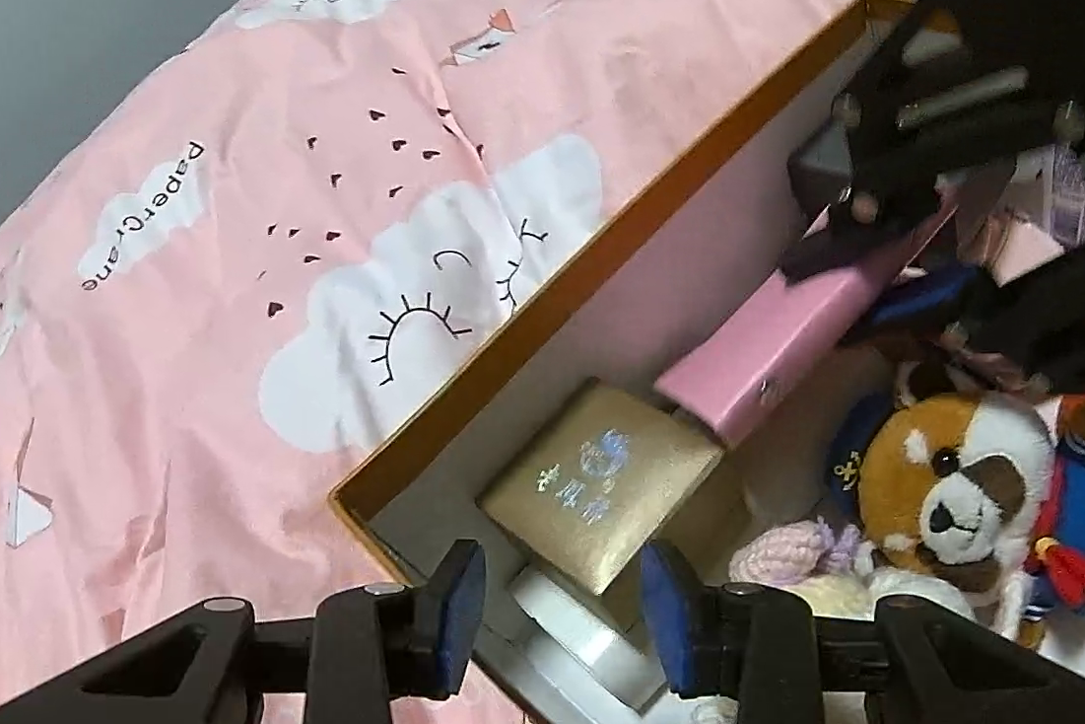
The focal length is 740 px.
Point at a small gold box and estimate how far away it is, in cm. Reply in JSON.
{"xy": [614, 474], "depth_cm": 21.0}
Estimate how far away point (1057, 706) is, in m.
0.060
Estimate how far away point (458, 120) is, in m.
0.452
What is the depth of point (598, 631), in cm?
22.3
